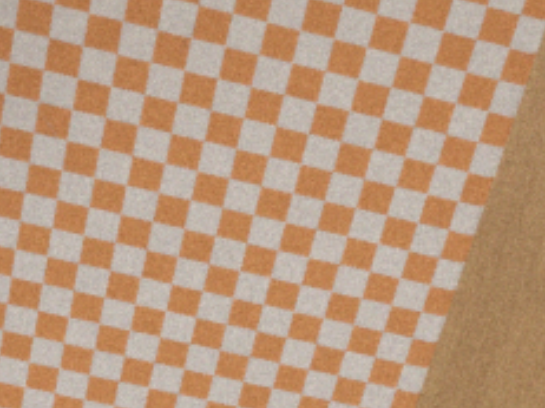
3D dist pixel (x=121, y=328) to pixel (x=74, y=288) = 2.3 cm
less depth (pixel (x=244, y=3) vs pixel (x=69, y=352)) = pixel (x=244, y=3)
pixel (x=121, y=328) depth = 39.8 cm
pixel (x=135, y=119) depth estimate = 36.7 cm
